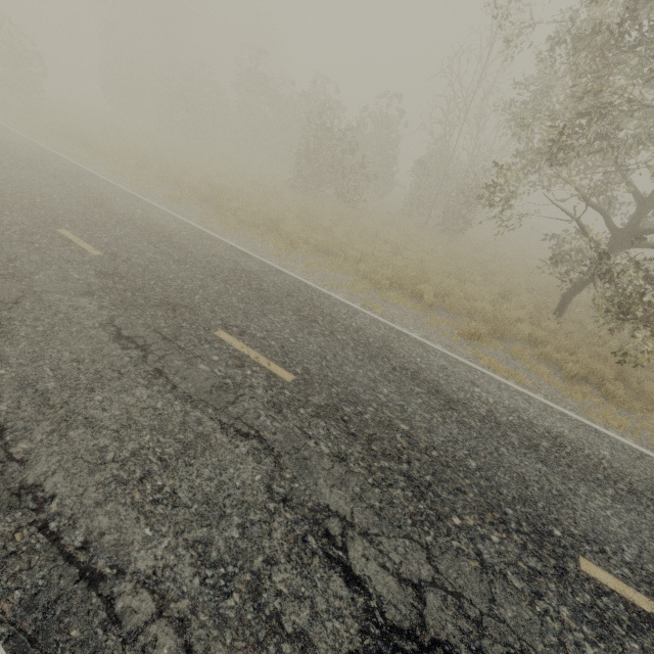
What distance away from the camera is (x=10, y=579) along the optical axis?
247cm

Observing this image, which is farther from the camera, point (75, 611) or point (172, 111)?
point (172, 111)

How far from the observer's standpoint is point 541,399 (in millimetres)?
6758

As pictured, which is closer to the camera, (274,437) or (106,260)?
(274,437)

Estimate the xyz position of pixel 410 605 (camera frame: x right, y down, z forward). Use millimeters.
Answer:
(746, 2495, 2930)

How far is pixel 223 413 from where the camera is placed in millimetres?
4184

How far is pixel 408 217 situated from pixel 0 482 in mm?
23899

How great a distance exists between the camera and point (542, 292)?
14.5 metres

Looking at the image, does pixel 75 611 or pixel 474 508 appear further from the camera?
pixel 474 508

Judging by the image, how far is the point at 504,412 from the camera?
5883 millimetres

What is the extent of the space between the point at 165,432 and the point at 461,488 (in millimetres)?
3671

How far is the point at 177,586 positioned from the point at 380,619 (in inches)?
68.0

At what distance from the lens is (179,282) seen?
6.70 meters

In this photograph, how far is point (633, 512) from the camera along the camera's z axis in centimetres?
458

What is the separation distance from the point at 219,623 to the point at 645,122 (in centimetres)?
1043

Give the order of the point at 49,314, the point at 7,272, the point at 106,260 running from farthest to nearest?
the point at 106,260, the point at 7,272, the point at 49,314

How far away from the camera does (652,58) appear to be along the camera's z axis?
5734 mm

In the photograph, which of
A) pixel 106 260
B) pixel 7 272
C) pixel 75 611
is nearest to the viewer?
pixel 75 611

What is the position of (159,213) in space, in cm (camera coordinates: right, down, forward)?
(-525, -358, 1027)

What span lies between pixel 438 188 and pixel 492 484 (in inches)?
732

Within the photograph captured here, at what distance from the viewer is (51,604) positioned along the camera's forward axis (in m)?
2.41

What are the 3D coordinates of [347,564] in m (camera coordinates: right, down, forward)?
(0.20, 2.24, 3.08)
